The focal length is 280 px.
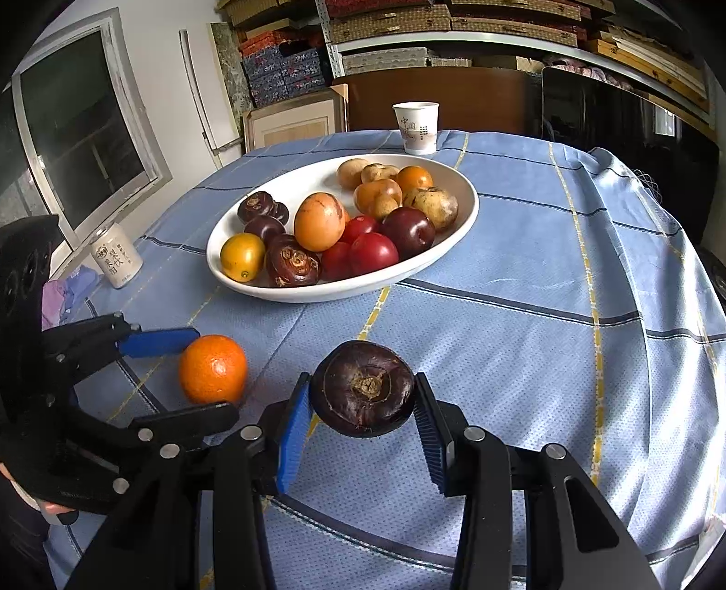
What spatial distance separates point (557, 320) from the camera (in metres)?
0.16

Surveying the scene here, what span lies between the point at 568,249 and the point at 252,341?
0.28 metres

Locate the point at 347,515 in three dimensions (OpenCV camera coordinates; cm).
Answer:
(-0.8, 10.7, 10.7)

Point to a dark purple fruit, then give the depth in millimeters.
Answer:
(363, 388), 106 millimeters

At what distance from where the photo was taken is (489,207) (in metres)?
0.27

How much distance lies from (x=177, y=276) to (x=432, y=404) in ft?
1.05

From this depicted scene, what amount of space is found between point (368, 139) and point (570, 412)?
1.821 feet

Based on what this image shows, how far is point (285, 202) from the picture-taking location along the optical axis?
32.7cm

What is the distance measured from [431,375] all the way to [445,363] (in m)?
0.01

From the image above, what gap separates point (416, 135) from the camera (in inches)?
15.33

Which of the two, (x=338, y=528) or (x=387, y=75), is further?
(x=387, y=75)

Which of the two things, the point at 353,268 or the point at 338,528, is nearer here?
the point at 338,528

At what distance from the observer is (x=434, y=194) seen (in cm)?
21.0

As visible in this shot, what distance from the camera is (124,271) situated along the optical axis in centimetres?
30.1

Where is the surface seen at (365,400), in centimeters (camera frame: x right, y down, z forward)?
(0.1, 4.1, 10.4)

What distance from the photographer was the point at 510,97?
0.82 m

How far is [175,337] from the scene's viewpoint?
0.16 m

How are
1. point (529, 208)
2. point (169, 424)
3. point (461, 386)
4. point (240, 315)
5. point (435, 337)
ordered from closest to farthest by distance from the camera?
1. point (169, 424)
2. point (461, 386)
3. point (435, 337)
4. point (240, 315)
5. point (529, 208)
